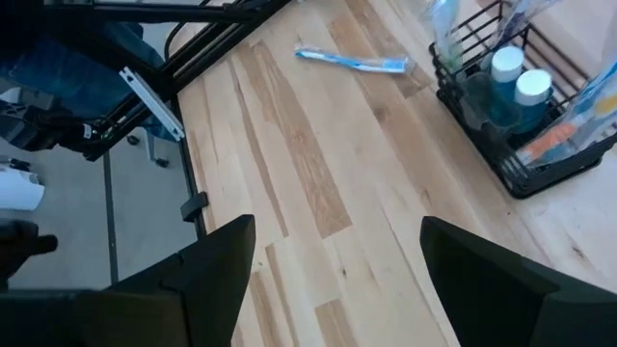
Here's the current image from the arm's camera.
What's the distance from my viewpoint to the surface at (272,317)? The surface at (272,317) is at a depth of 41.5 cm.
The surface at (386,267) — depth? From the lens, the surface at (386,267) is about 36.3 cm away.
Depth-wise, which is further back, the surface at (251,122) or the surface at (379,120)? Of the two, the surface at (251,122) and the surface at (379,120), the farther is the surface at (251,122).
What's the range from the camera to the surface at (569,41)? The photo places the surface at (569,41) at a depth of 32.9 cm.
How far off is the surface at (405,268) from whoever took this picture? Along the camera's viewing axis, the surface at (405,268) is 35.2 cm out.
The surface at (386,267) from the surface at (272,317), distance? The Euclidean distance from the surface at (386,267) to the surface at (272,317) measures 16.9 cm.
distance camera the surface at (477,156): Looking through the camera, the surface at (477,156) is about 34.5 cm away.
